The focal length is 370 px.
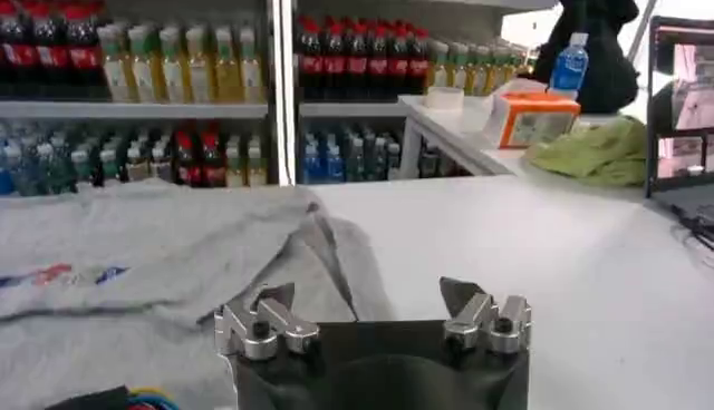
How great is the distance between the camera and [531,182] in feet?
1.854

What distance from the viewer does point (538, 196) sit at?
0.520 meters

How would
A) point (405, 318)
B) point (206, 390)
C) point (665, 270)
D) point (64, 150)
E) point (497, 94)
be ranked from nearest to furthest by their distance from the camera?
point (206, 390) → point (405, 318) → point (665, 270) → point (497, 94) → point (64, 150)

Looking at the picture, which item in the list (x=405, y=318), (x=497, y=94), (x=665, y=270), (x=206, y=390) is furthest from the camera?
(x=497, y=94)

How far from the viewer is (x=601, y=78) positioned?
1.013m

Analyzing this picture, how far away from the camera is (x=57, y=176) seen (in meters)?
1.085

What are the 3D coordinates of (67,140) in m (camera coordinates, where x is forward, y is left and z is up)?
(1.147, 0.925, 0.222)

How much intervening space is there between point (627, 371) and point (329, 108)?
105.2 cm

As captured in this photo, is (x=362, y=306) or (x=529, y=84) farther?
(x=529, y=84)

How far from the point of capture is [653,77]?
0.509 metres

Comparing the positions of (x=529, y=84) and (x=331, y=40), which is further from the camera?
(x=331, y=40)

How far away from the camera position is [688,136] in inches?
21.21

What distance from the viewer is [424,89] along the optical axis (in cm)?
127.6

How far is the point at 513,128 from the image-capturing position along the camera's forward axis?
2.266 feet

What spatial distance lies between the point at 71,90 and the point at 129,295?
103.9 cm

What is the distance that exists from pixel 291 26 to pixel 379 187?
66.8 centimetres

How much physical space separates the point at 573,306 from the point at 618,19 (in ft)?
3.926

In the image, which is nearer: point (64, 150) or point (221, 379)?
point (221, 379)

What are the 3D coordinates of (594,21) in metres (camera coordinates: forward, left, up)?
(1.031, -0.656, 0.537)

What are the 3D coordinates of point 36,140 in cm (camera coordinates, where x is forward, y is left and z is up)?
(110.0, 98.0, 21.3)

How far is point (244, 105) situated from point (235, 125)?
0.245m

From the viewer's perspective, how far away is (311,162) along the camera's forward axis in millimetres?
1252

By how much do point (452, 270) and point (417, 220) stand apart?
9.5 cm
